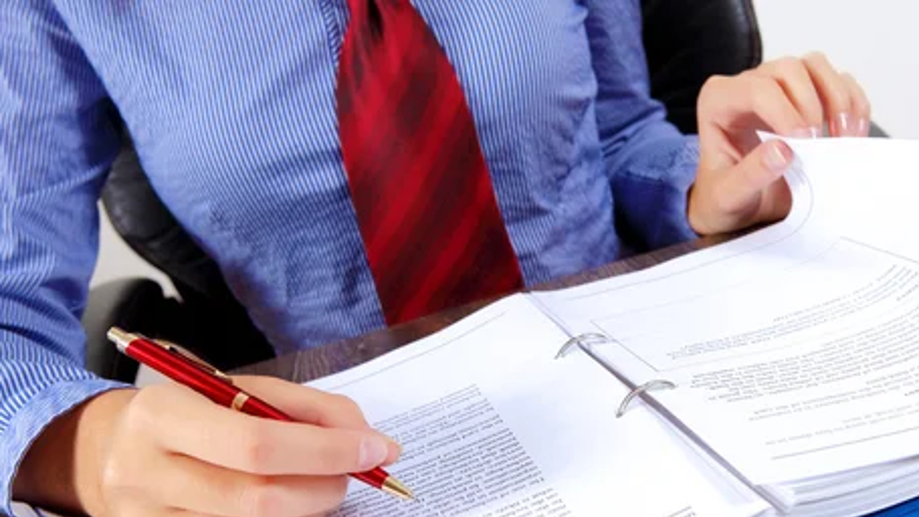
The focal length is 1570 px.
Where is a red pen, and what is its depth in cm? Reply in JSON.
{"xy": [223, 388], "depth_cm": 57.5}
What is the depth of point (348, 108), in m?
0.825
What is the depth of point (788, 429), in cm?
55.5
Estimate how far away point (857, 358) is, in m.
0.604
